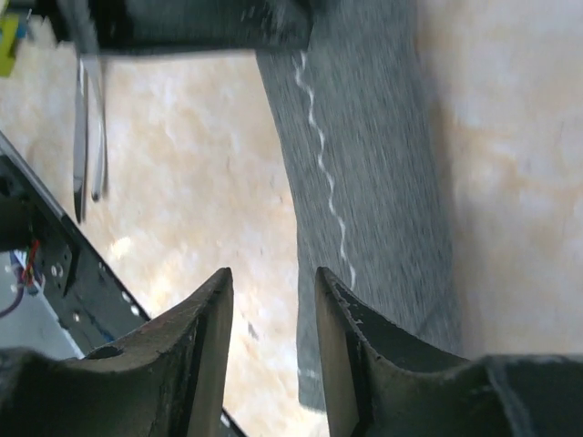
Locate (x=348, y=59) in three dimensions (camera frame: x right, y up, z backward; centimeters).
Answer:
(2.5, 7.0, -17.5)

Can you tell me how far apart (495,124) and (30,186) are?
1.556ft

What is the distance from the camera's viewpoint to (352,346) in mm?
79

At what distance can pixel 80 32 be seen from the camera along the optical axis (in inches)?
5.39

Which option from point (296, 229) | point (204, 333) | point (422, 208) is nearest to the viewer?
point (204, 333)

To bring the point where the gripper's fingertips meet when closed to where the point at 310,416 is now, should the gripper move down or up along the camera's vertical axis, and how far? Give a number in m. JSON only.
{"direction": "down", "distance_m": 0.107}

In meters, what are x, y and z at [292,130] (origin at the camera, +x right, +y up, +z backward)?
(0.001, 0.045, -0.202)

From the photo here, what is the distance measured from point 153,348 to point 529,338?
168 millimetres

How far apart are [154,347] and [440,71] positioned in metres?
0.170

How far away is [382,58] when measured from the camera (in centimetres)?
16.8

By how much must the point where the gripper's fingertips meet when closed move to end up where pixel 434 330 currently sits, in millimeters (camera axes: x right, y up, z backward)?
(69, -27, -24)

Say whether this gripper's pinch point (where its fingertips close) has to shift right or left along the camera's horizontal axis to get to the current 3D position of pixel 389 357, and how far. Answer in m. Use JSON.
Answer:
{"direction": "right", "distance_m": 0.024}

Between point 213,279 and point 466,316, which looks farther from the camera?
point 466,316

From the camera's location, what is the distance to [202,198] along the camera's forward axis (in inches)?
11.22

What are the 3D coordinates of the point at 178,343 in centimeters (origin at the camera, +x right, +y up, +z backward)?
(-2.2, -2.5, -7.7)

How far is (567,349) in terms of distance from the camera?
0.167 m

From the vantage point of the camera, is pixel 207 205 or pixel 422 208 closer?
pixel 422 208

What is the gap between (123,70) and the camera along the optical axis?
320 mm

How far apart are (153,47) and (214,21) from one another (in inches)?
0.99

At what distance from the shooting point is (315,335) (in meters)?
0.213

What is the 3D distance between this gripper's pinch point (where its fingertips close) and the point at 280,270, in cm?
10.4

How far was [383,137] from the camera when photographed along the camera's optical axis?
0.171 metres

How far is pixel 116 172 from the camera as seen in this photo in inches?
13.61

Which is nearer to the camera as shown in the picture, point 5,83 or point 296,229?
point 296,229

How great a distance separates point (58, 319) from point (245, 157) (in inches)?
13.27

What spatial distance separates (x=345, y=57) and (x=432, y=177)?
0.065m

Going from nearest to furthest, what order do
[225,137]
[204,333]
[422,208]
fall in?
[204,333] < [422,208] < [225,137]
